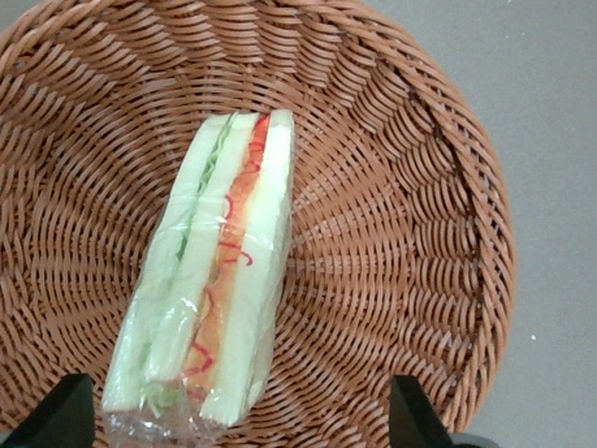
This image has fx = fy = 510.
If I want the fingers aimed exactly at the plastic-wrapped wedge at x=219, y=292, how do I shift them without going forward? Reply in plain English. Adjust 12 millimeters to the left and 21 millimeters up.
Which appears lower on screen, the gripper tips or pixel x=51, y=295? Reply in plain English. The gripper tips are lower in the camera image.
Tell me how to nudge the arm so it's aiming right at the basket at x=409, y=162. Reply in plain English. Adjust 78 millimeters to the right and 65 millimeters up.
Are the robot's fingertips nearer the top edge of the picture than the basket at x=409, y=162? No.
